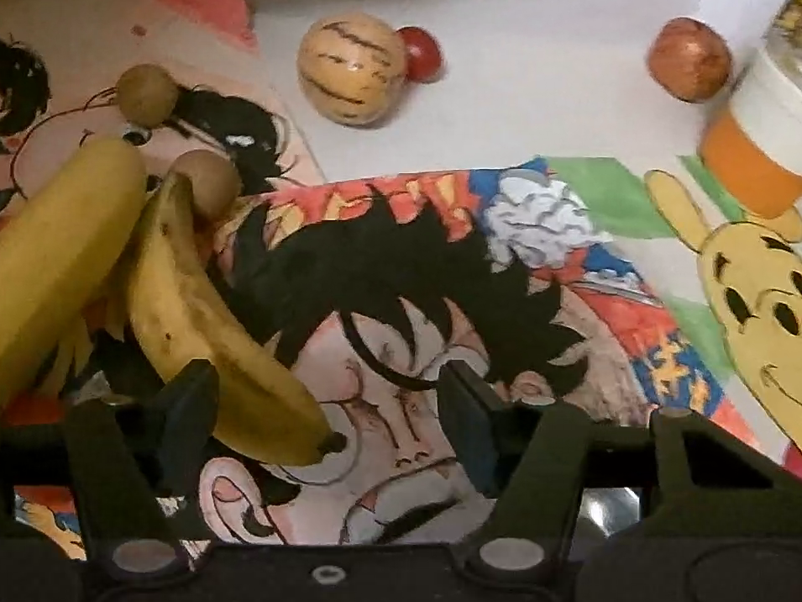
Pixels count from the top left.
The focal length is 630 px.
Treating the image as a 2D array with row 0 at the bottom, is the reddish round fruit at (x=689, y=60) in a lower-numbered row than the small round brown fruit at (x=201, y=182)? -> no
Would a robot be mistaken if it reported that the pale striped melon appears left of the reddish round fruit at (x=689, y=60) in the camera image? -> no
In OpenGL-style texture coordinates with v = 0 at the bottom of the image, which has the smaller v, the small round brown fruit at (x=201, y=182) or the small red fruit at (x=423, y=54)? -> the small round brown fruit
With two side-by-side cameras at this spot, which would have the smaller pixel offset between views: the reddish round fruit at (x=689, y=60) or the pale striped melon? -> the reddish round fruit
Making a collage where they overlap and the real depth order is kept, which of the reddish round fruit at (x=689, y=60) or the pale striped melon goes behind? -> the reddish round fruit
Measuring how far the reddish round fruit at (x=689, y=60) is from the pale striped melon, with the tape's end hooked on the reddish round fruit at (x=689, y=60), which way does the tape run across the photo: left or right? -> left
